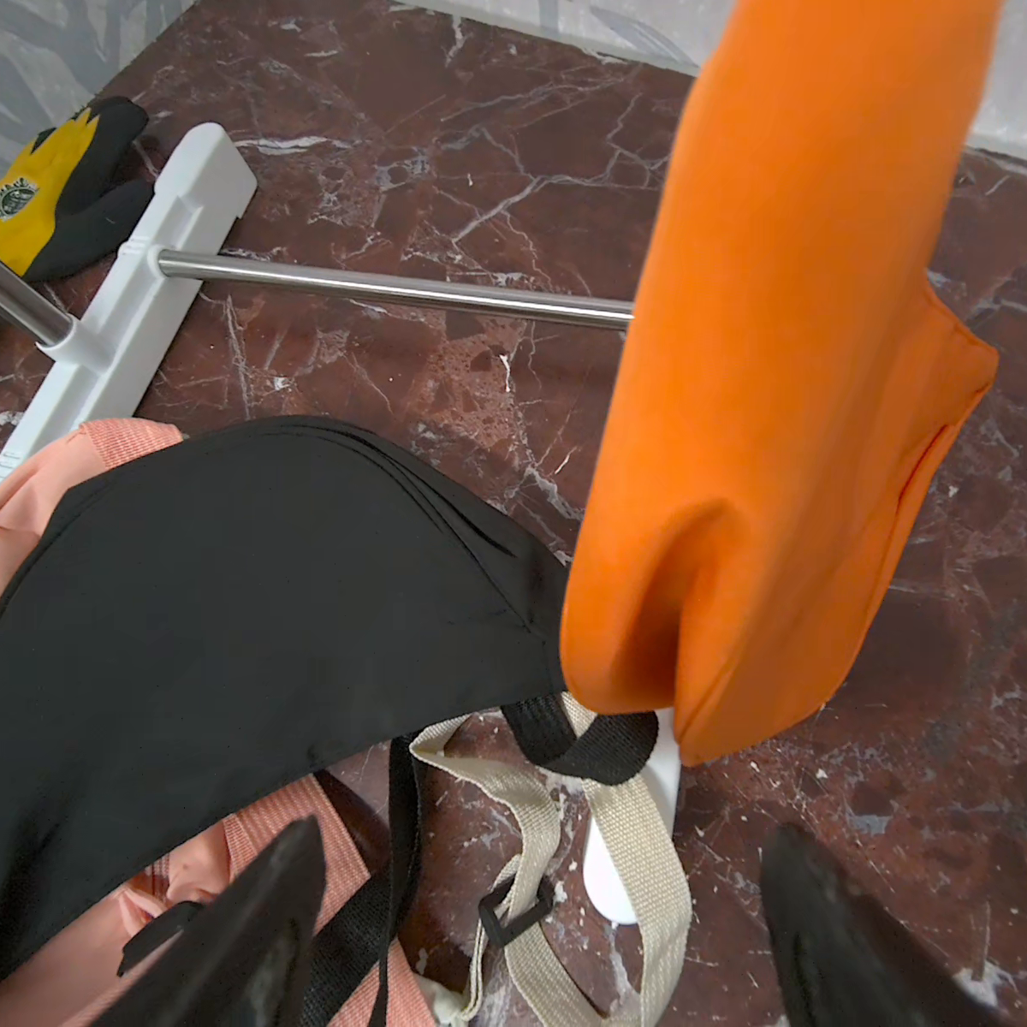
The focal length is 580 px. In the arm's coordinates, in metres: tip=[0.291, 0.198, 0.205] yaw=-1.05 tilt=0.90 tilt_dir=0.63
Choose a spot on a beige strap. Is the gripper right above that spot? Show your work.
Beige strap: at (625, 844)
Where the gripper would land: (589, 819)
Error right in the picture ≈ 0.014 m
Error up in the picture ≈ -0.008 m
Picture right, in the arm's axes = (cos(yaw), sin(yaw)) = (cos(-1.05), sin(-1.05)) = (0.498, -0.867)
Picture up, in the arm's axes = (-sin(yaw), cos(yaw)) = (0.867, 0.498)
Move = error right * picture right + error up * picture up = 0.014 * (0.498, -0.867) + (-0.008) * (0.867, 0.498) = (0.000, -0.016) m
New position = tip + move = (0.291, 0.198) + (0.000, -0.016) = (0.291, 0.182) m
Length of the move = sqrt(0.000^2 + (-0.016)^2) = 0.016 m
Lined up (within 0.02 m)? 0.016 < 0.02, so yes
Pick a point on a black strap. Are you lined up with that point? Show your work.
Black strap: at (584, 743)
Where the gripper would land: (589, 819)
Error right in the picture ≈ 0.001 m
Error up in the picture ≈ 0.024 m
Picture right, in the arm's axes = (cos(yaw), sin(yaw)) = (cos(-1.05), sin(-1.05)) = (0.498, -0.867)
Picture up, in the arm's axes = (-sin(yaw), cos(yaw)) = (0.867, 0.498)
Move = error right * picture right + error up * picture up = 0.001 * (0.498, -0.867) + 0.024 * (0.867, 0.498) = (0.021, 0.011) m
New position = tip + move = (0.291, 0.198) + (0.021, 0.011) = (0.312, 0.209) m
Length of the move = sqrt(0.021^2 + 0.011^2) = 0.024 m
Lined up (within 0.02 m)? 0.024 >= 0.02, so no
